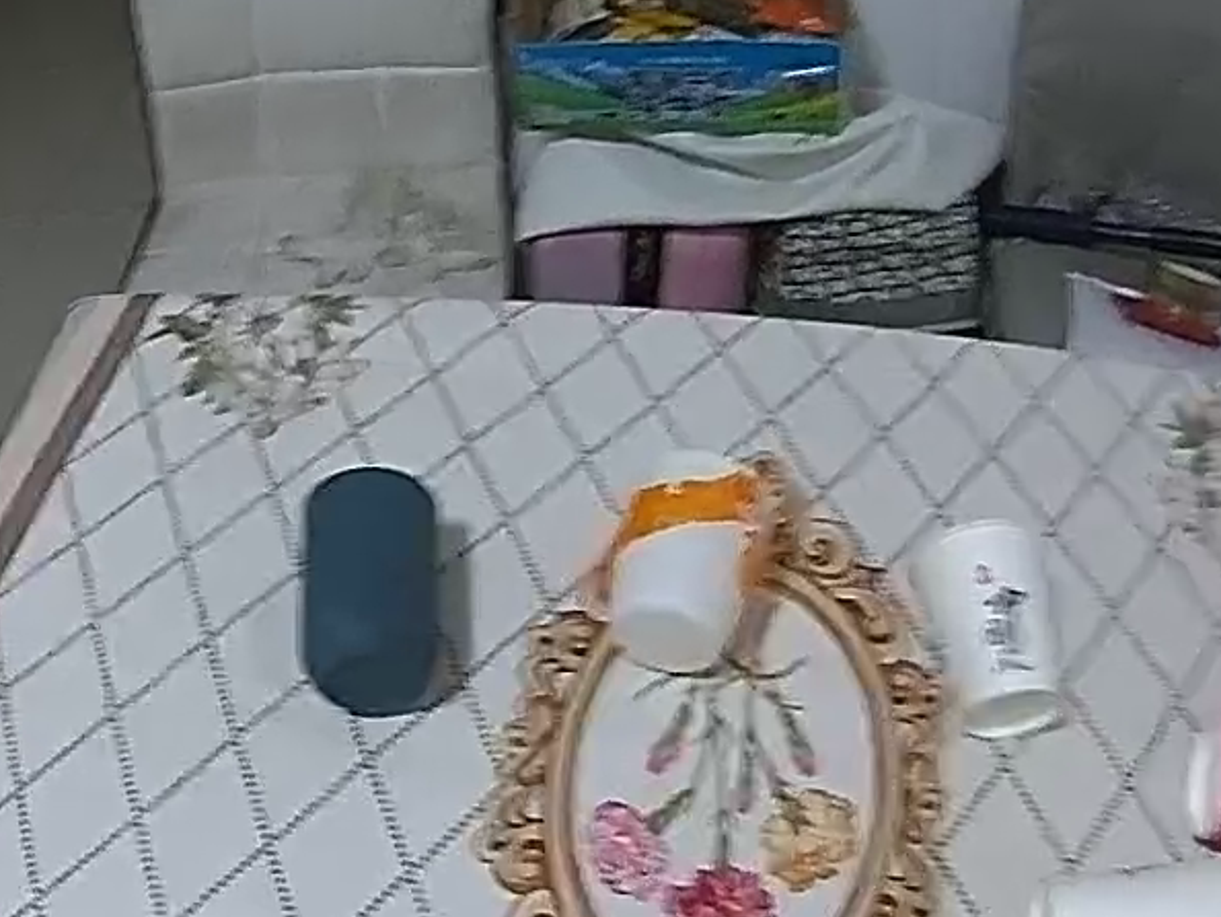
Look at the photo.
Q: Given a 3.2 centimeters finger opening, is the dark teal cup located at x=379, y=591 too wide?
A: yes
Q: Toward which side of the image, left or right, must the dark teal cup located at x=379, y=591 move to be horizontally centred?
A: right
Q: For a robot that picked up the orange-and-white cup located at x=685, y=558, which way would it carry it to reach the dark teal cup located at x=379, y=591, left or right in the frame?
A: left
